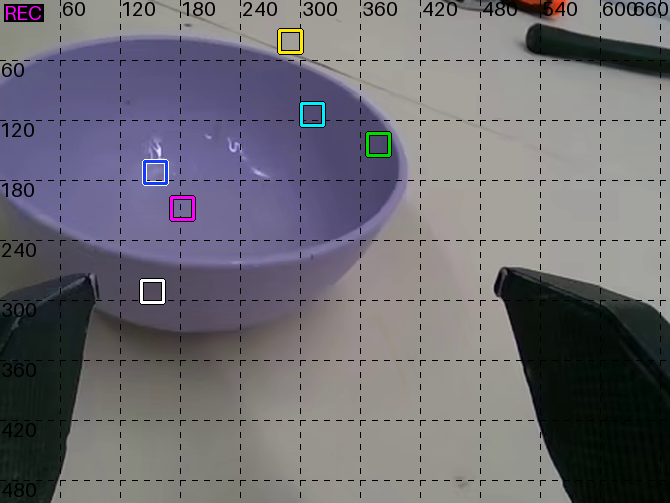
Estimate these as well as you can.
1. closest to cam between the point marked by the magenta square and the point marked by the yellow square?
point marked by the magenta square
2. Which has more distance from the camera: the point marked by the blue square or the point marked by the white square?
point marked by the blue square
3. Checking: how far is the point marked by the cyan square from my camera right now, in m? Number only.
0.230
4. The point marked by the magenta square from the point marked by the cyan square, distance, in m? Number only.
0.062
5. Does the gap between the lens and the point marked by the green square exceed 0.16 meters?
Yes
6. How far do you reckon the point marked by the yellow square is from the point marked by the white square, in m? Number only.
0.276
